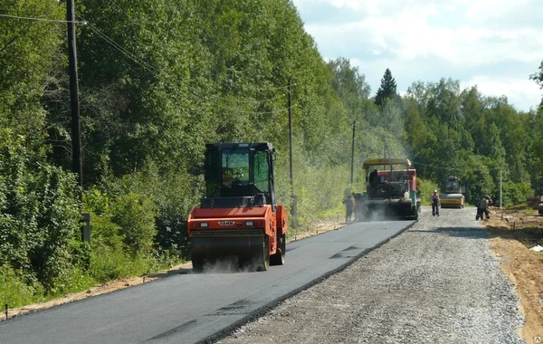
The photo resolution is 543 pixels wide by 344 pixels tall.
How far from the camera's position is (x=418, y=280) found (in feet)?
62.8

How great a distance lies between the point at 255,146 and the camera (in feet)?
68.0

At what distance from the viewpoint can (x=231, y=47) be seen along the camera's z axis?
57312 mm

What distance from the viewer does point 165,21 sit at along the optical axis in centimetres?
3884

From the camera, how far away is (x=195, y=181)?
128ft

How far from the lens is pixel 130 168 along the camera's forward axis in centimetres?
3797

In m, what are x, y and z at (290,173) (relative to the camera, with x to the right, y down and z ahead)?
(1.10, 0.08, 48.62)

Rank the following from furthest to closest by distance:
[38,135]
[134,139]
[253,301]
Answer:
[134,139]
[38,135]
[253,301]

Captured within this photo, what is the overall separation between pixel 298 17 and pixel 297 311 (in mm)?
67087

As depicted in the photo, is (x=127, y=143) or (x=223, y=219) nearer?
(x=223, y=219)

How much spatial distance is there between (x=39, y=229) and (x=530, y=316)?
40.8 ft

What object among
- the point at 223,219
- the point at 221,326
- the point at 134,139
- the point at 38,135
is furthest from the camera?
the point at 134,139

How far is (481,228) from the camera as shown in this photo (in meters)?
41.6

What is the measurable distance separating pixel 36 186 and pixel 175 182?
1315 cm

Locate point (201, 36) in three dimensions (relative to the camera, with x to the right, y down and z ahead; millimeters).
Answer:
(-4683, -9034, 54562)

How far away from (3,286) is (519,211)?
211 feet

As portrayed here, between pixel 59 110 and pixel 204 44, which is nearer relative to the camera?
pixel 59 110

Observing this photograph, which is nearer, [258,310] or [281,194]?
[258,310]

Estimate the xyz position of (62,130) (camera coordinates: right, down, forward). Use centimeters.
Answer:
(-859, -170, 3366)

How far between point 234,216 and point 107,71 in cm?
1956

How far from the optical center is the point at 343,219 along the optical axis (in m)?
56.4

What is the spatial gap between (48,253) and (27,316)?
23.1 feet

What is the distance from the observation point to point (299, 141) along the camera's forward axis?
66.5 m
